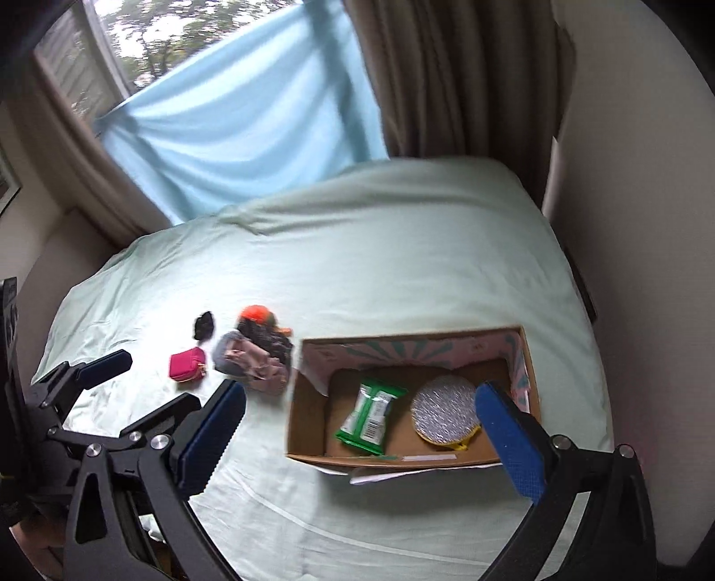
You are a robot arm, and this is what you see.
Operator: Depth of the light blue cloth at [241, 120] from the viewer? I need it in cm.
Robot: Approx. 79.5 cm.
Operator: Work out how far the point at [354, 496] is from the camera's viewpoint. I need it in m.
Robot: Approx. 0.338 m.
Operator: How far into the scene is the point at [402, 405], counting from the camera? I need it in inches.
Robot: Approx. 15.6 in.
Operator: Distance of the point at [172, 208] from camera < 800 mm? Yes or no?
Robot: No.
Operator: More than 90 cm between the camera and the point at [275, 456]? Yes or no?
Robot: No.
